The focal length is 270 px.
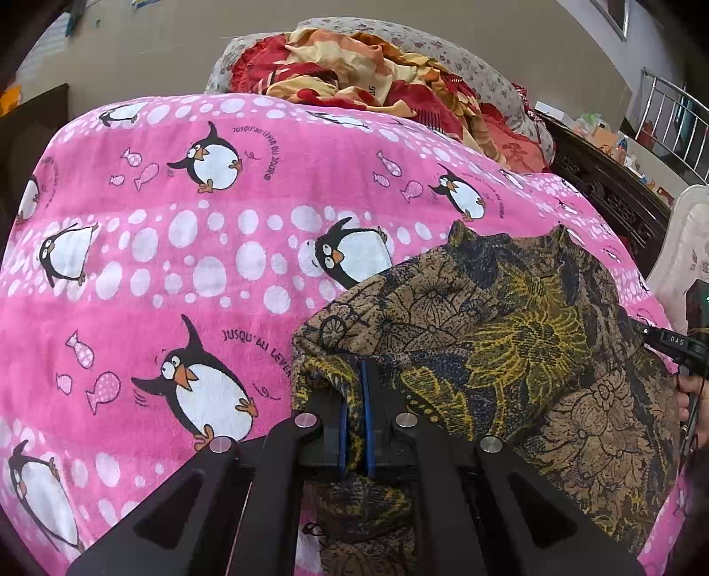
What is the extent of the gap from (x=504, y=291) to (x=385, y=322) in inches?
3.51

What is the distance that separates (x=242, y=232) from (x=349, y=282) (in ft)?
0.215

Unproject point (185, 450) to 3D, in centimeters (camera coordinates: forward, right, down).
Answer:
(7.5, -6.3, 5.7)

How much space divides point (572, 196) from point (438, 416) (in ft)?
1.975

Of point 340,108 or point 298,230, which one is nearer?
point 298,230

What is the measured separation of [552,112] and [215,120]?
1.595 meters

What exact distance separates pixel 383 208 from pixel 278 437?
0.491 ft

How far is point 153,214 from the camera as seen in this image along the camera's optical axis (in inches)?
4.79

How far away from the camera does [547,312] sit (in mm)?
149

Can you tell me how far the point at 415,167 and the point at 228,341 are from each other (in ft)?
0.590

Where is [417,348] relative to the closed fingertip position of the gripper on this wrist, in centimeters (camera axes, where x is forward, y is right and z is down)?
(0.0, 3.1, -0.9)

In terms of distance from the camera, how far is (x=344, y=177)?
164 mm

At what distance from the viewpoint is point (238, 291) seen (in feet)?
0.409

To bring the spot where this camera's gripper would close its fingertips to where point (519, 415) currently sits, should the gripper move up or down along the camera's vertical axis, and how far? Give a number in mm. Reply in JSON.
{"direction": "down", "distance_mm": 20}

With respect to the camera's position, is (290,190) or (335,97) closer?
(290,190)

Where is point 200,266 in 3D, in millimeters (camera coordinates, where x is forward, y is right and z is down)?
(123, -78, -16)

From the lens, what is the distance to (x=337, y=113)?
21.3 cm

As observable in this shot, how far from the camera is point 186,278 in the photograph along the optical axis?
11.6 cm

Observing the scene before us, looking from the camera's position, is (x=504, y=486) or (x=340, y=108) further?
(x=340, y=108)

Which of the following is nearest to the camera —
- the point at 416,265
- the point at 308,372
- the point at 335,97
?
the point at 308,372

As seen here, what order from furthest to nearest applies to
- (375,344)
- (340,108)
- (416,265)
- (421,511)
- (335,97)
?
(335,97), (340,108), (416,265), (375,344), (421,511)

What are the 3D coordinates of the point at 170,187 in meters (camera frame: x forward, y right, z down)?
(0.129, -0.113, -0.068)

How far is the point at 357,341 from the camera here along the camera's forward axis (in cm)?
12.2

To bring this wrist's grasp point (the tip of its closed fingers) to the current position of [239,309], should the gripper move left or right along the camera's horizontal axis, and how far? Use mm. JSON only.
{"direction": "left", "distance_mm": 54}

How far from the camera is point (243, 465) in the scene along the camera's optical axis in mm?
63

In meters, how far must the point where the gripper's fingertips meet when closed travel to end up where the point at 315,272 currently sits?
0.054

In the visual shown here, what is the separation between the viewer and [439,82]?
0.566 metres
